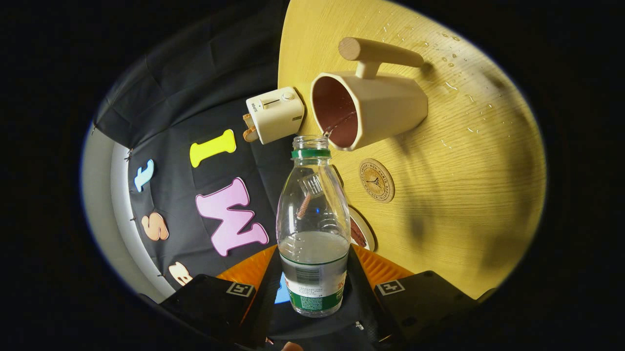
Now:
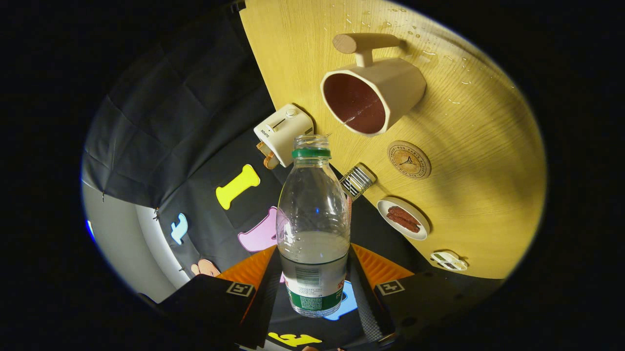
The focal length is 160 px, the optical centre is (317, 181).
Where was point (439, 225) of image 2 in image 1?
[384, 249]
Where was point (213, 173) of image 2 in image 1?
[195, 128]
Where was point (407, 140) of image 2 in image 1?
[382, 162]
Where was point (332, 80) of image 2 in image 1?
[325, 81]
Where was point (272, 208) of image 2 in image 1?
[237, 179]
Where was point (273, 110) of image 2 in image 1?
[274, 88]
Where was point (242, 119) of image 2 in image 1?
[242, 87]
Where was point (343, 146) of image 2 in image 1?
hidden
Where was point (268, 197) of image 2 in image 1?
[236, 166]
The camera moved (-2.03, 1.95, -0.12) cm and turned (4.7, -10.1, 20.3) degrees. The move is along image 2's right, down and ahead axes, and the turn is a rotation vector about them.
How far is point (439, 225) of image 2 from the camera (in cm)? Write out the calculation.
In image 1: (384, 249)
Lens distortion: too large to triangulate
Estimated depth ≈ 29.9 cm
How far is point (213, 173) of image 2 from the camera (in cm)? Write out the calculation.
In image 1: (195, 128)
Lens distortion: too large to triangulate
Estimated depth ≈ 82.6 cm
